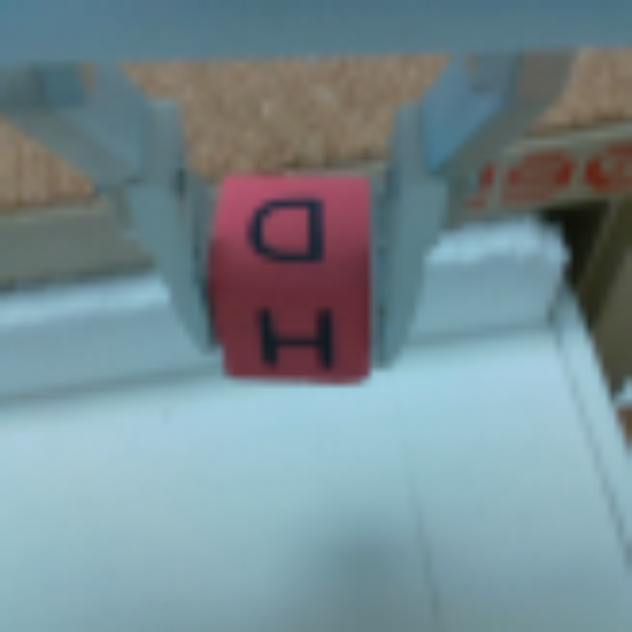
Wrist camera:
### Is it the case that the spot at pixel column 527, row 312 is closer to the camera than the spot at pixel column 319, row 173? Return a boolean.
false

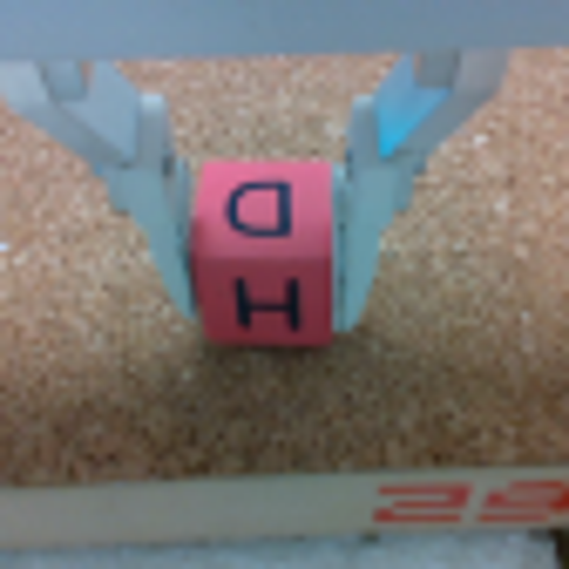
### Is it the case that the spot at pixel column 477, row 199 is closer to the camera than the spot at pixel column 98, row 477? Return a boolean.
false

